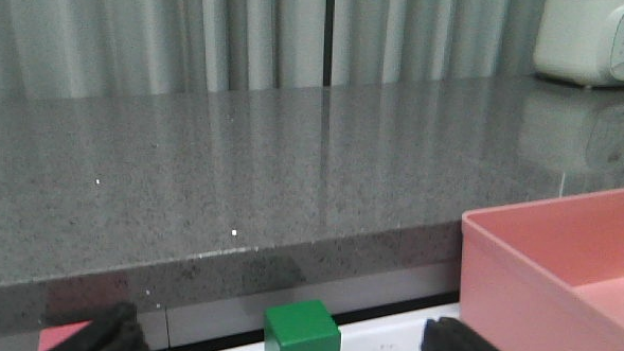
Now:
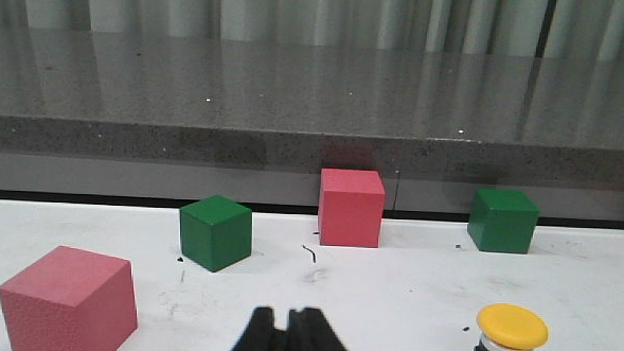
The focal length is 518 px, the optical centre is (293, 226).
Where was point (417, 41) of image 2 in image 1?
[198, 80]
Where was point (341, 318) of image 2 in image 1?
out of view
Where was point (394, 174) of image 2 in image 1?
[156, 308]
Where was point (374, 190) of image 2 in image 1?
out of view
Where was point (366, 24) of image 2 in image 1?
[133, 66]
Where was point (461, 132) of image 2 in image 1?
[234, 233]
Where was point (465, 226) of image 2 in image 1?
[262, 350]
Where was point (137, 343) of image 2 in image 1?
out of view
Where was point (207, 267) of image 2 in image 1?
out of view
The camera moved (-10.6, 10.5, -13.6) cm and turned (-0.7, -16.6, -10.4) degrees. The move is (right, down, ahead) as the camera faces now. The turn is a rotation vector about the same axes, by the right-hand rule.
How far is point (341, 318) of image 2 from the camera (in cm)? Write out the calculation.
Match in image 1: out of view, so can't triangulate
Estimated depth ≈ 41.5 cm
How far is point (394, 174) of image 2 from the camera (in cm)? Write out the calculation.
Match in image 1: (156, 308)
Lens distortion: small
Without the rotation = (156, 308) rotated by (0.7, 16.6, 10.4) degrees = (297, 287)
Parallax in y = 287 - 174 = 113 px
Pixels from centre = 287 - 226 = 61 px
Depth = (focal length · move down - pixels from centre · move ahead) / parallax = (518 · 10.5 - 61 · (-13.6)) / 113 = (5439 - (-829.6)) / 113 = 6268.6 / 113 = 55.5 cm
